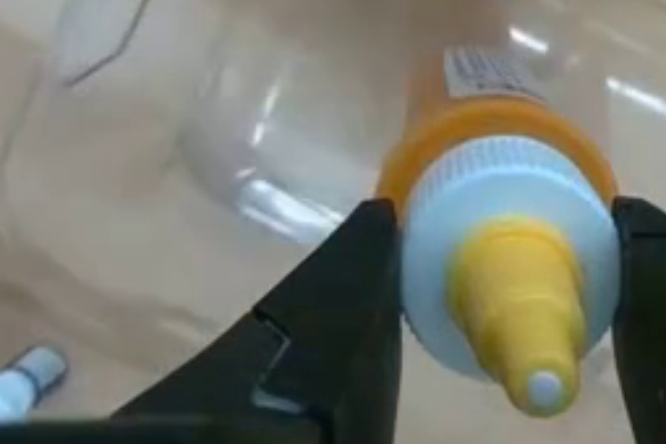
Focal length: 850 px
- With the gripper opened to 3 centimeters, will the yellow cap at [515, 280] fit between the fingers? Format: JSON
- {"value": true}
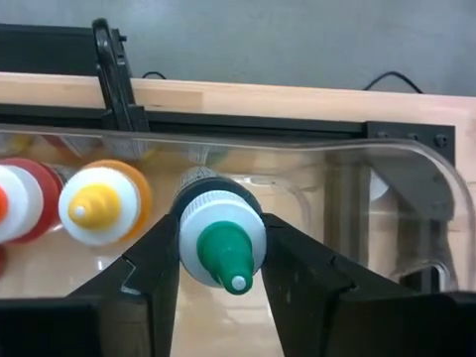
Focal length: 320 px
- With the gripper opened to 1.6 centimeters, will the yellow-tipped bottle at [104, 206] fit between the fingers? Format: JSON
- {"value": false}
